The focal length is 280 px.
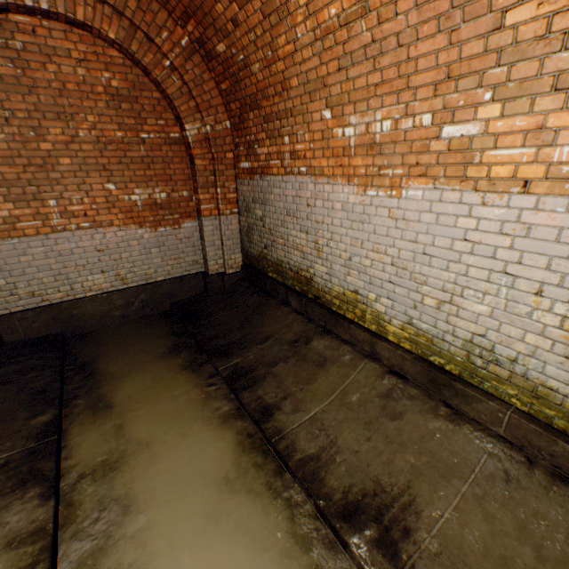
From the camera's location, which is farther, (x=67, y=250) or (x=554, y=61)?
(x=67, y=250)

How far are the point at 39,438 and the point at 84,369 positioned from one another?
1239 mm

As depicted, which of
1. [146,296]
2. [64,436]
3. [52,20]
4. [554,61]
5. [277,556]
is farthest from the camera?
[146,296]

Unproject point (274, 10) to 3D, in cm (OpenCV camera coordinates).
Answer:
(-10, -268, 278)

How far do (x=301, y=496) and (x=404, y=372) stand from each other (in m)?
1.48

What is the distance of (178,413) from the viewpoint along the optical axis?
312 centimetres

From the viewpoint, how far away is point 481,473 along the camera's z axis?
2.12 metres

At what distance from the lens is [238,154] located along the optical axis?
15.7ft

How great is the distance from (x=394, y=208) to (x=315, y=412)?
214cm

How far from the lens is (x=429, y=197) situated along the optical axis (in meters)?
2.36

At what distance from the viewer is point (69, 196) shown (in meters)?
4.15

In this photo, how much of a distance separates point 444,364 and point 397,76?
2486 millimetres

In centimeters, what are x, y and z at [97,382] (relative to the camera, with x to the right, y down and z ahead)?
(-237, 124, 360)

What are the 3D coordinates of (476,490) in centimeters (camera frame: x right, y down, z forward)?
(139, 149, 206)

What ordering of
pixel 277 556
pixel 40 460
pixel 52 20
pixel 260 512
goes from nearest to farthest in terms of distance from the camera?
pixel 277 556, pixel 260 512, pixel 40 460, pixel 52 20

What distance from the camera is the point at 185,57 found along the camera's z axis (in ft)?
13.3

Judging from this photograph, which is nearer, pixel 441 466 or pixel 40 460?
pixel 441 466

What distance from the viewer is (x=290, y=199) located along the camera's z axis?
13.0 feet

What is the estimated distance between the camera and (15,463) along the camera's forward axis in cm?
247

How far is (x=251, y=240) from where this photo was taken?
5.23 meters

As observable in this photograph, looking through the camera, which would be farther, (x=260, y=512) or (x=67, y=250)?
(x=67, y=250)

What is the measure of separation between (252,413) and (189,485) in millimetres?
805

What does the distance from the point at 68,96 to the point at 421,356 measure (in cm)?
545
